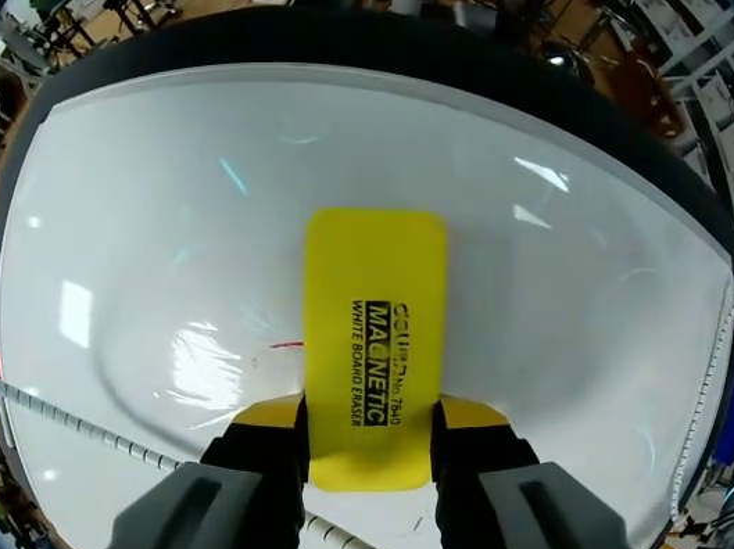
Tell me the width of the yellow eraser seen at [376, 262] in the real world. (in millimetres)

43mm

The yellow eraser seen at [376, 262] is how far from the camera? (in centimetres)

8.9cm

